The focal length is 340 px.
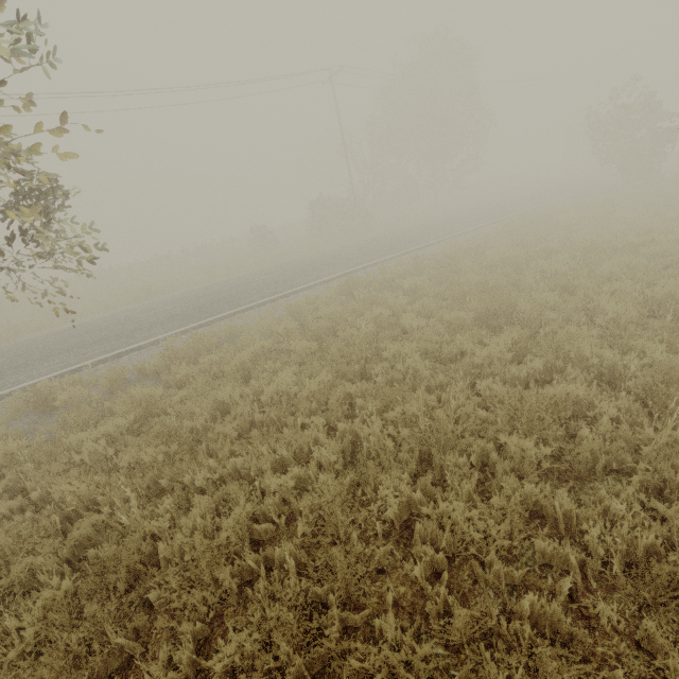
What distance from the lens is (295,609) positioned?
115 inches

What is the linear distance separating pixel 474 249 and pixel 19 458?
1365 centimetres

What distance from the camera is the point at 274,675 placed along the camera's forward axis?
2500mm

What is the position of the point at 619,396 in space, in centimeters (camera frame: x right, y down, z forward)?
(388, 79, 471)

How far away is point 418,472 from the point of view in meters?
4.26

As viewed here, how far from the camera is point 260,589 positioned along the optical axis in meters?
2.96

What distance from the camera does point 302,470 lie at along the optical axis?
435cm

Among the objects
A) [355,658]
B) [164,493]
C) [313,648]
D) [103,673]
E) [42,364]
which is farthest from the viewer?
[42,364]

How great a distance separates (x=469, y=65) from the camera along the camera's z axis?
2848 cm

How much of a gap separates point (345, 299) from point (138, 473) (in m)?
7.30

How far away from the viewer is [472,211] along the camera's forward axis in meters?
25.0

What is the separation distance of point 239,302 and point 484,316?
889cm

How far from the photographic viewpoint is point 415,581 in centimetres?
310

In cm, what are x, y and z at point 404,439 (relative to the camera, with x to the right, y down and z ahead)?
(89, 137, 463)

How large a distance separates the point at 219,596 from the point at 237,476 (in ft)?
5.60

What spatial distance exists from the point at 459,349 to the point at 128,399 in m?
6.22

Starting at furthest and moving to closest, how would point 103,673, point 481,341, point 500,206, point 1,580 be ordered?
1. point 500,206
2. point 481,341
3. point 1,580
4. point 103,673

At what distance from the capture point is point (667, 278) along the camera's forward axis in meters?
6.96

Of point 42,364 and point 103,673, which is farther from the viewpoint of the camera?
point 42,364

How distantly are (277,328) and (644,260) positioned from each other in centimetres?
924

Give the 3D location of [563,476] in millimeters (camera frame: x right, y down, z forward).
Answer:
(2517, 1541, 3809)

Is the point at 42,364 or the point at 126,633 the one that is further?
the point at 42,364

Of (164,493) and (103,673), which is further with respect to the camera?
(164,493)
